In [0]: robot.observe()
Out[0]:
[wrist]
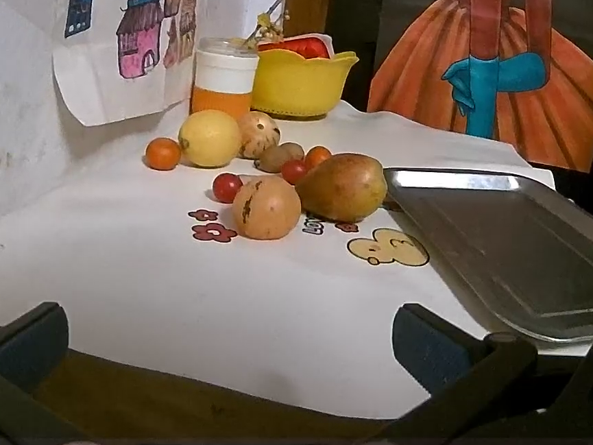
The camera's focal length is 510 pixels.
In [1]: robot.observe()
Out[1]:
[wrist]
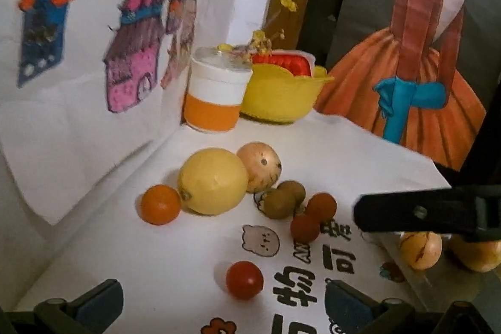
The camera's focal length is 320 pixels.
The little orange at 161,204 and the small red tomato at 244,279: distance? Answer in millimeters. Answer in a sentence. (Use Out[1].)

The distance of the little orange at 161,204 from the small red tomato at 244,279 is about 89 millimeters.

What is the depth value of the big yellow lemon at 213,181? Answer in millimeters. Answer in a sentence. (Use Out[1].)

The camera sees the big yellow lemon at 213,181 at a depth of 250 millimeters.

